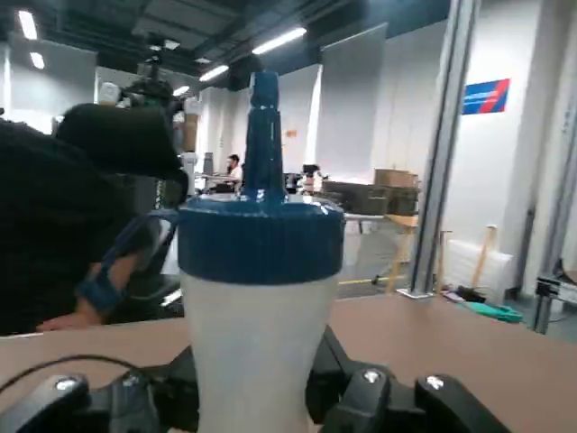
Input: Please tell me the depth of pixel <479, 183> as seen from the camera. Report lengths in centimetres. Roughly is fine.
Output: 339 centimetres
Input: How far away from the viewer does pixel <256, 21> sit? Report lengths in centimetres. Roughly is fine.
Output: 526 centimetres
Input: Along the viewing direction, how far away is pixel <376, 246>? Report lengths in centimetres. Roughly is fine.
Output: 333 centimetres
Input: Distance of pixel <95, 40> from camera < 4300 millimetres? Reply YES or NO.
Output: NO
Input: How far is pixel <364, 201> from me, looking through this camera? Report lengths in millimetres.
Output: 2671 millimetres
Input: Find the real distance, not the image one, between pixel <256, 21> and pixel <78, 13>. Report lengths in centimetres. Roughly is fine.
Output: 291 centimetres
